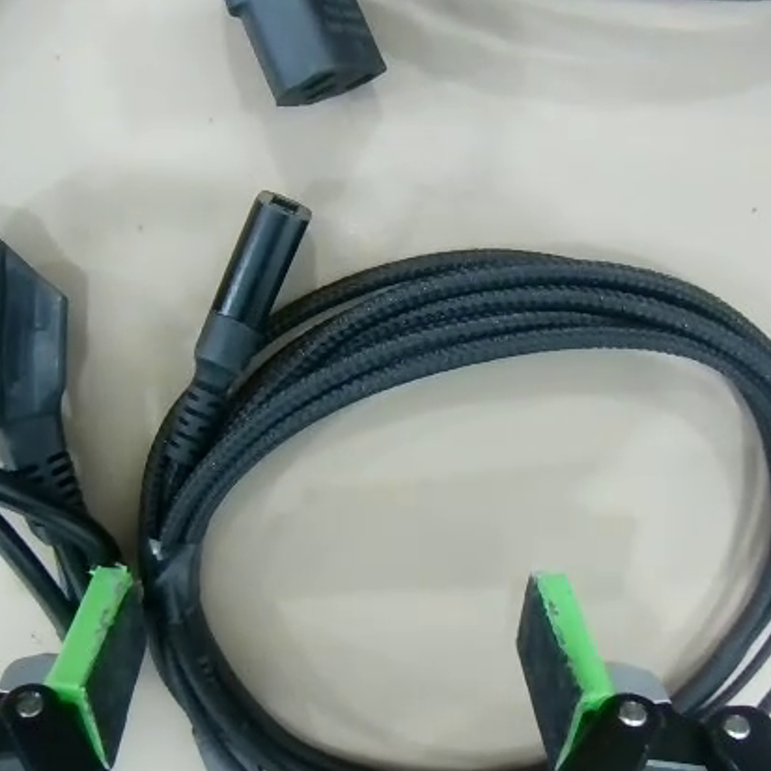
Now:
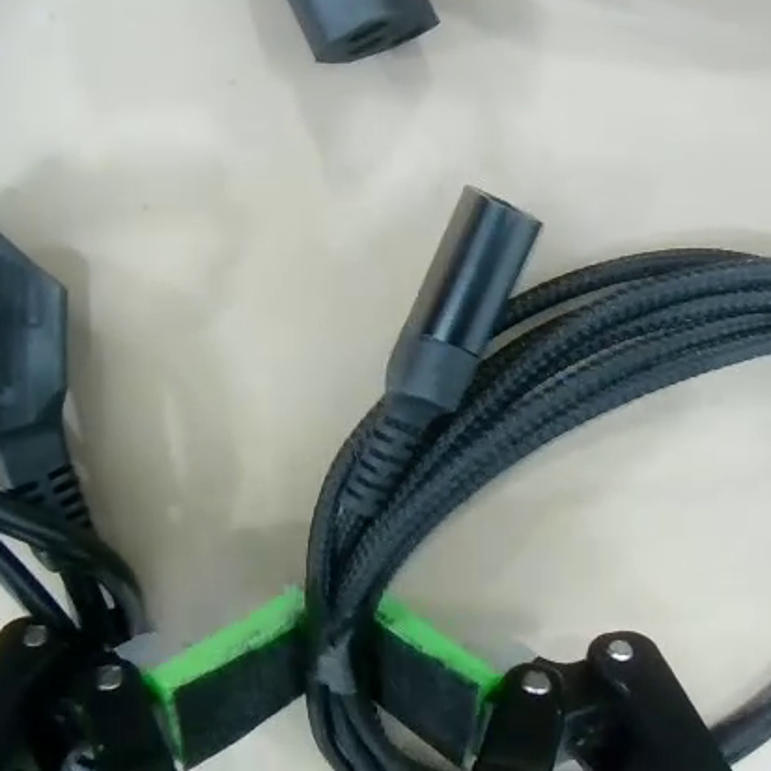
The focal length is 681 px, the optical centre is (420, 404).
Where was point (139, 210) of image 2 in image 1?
[131, 230]
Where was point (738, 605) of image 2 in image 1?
[682, 601]
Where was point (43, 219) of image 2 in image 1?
[49, 236]
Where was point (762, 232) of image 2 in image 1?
[694, 252]
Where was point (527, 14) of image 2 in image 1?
[471, 57]
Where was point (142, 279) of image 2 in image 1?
[133, 290]
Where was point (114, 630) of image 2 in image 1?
hidden
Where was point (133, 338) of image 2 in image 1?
[125, 342]
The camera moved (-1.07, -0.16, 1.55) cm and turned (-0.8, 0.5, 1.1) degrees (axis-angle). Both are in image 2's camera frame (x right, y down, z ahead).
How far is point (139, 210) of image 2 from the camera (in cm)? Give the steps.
Match in image 1: (131, 230)
Lens distortion: too large to triangulate
Depth ≈ 10.5 cm
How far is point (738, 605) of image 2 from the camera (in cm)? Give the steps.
Match in image 1: (682, 601)
Lens distortion: too large to triangulate
Depth ≈ 15.5 cm
